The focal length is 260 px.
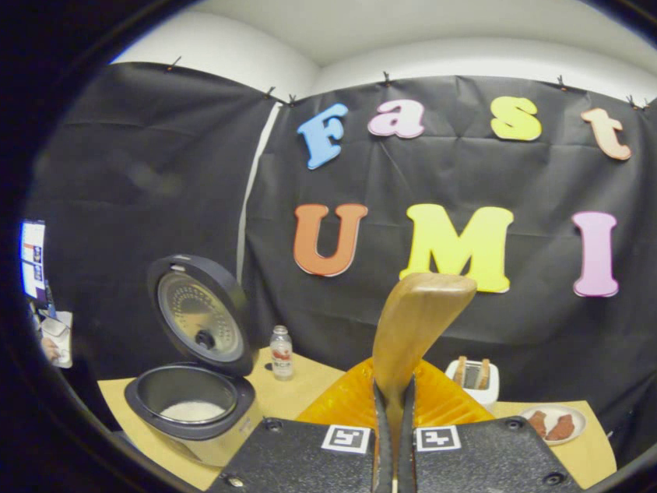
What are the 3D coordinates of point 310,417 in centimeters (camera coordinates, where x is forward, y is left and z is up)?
(7.6, 1.2, -7.3)

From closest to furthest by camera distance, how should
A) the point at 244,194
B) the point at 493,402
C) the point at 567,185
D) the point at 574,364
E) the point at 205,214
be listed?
the point at 493,402, the point at 574,364, the point at 567,185, the point at 205,214, the point at 244,194

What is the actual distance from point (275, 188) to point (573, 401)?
1.632m

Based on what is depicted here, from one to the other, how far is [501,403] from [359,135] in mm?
1275

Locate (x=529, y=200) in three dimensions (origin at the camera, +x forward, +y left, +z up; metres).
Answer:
(0.598, -0.630, 0.184)

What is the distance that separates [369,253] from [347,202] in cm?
26.0

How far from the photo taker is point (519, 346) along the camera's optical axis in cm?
54.0

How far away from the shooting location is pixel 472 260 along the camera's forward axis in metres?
0.689

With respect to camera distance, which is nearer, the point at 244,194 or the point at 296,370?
the point at 296,370

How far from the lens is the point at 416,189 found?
83.6cm

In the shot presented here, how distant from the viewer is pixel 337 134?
1056 millimetres

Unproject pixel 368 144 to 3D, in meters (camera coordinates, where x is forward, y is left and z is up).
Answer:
(0.976, -0.148, 0.494)

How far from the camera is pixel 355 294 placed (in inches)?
34.69

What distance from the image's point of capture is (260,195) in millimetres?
1226

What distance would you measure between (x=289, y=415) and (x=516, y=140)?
1.231 m

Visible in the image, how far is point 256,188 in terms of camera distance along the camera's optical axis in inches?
48.46

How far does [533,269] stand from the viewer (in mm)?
561

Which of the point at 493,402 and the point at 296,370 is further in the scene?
the point at 296,370

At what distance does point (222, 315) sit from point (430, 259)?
25.61 inches

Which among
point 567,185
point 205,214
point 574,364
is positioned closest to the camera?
point 574,364

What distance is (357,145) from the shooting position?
3.300 feet

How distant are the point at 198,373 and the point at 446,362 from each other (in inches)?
28.51

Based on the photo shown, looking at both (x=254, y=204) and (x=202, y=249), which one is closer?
(x=202, y=249)
